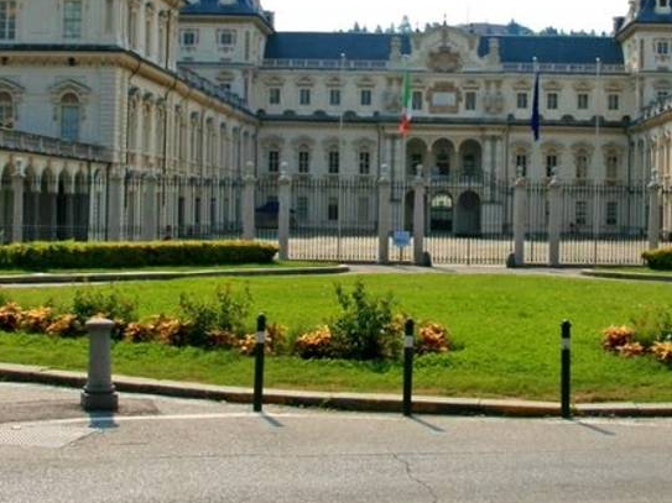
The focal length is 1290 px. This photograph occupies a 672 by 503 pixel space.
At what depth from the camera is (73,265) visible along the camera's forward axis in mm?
36163

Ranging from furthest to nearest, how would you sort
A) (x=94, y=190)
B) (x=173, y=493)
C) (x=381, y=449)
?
(x=94, y=190) → (x=381, y=449) → (x=173, y=493)

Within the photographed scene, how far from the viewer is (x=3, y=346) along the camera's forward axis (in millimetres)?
17538

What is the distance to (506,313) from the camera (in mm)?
21929

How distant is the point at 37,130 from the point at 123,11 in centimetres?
654

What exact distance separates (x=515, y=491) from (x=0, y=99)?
171ft

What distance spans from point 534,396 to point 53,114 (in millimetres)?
46399

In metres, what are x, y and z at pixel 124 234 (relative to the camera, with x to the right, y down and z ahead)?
(-9.09, -0.79, 56.72)

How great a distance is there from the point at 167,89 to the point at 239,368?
5217 cm

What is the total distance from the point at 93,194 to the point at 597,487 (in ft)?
156

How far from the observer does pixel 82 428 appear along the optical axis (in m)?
12.7

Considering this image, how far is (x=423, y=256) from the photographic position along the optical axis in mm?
41132

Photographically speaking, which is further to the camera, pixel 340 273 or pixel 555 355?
pixel 340 273

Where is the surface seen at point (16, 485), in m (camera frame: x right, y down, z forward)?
(-2.41, 1.76, 10.15)

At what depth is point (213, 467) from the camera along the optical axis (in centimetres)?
1078

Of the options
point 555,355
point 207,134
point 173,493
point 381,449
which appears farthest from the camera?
point 207,134

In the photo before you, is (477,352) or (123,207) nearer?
(477,352)

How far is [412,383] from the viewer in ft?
48.5

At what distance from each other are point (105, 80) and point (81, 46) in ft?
5.99

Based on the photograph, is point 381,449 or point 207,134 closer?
point 381,449

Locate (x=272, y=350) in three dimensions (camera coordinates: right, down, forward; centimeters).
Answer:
(-80, 127, 1695)

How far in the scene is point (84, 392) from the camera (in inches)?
539

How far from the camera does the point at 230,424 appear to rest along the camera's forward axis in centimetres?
1291
